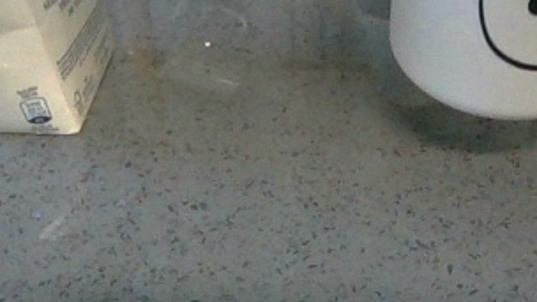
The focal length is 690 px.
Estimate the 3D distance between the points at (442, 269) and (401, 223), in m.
0.02
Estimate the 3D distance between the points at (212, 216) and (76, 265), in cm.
5.1
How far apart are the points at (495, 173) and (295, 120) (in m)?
0.09
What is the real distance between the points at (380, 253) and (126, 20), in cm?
21.3
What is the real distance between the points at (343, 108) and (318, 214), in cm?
6.8
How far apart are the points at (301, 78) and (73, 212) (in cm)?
12.6
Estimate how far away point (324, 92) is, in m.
0.32
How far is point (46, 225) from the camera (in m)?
0.26
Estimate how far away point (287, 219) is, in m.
0.26
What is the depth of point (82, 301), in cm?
22.9
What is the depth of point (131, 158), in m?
0.29
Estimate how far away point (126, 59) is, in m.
0.35
